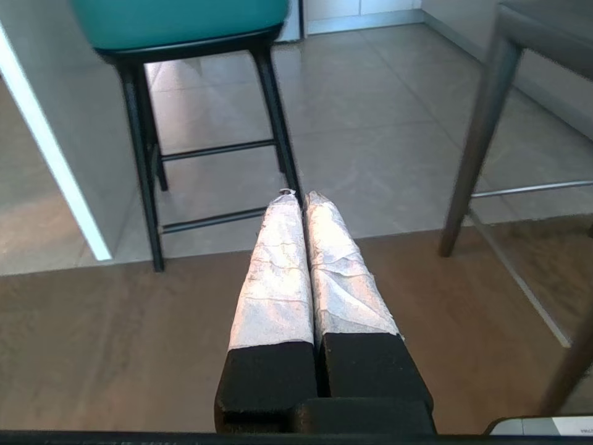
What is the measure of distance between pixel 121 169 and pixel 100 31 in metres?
0.604

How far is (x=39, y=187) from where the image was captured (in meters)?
1.380

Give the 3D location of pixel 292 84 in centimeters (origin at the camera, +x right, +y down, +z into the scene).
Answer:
(-2.3, -67.6, 197.1)

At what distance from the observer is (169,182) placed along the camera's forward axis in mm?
1357

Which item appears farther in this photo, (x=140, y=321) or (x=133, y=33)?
(x=140, y=321)

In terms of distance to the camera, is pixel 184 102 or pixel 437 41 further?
pixel 437 41

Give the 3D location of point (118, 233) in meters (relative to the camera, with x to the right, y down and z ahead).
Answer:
(-0.526, 0.034, 1.144)

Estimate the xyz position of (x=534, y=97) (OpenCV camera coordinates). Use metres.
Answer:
(0.927, -0.489, 1.635)

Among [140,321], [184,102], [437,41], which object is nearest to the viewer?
[140,321]

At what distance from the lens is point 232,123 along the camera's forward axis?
1690mm

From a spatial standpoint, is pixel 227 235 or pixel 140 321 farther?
pixel 227 235

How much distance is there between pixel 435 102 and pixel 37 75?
4.857 feet

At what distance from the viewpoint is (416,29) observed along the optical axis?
2.505 meters

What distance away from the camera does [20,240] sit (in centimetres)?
116.1

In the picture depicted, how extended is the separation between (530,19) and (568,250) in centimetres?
65.7

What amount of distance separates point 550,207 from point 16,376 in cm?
143.1

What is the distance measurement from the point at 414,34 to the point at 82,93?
2.062 meters

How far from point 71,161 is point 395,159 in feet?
3.311

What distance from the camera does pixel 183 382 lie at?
0.806 metres

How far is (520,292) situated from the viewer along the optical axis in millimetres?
962

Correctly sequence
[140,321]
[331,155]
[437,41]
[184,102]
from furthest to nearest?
[437,41] → [184,102] → [331,155] → [140,321]

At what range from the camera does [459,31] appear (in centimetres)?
212.6

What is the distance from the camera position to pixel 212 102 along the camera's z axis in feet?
6.085
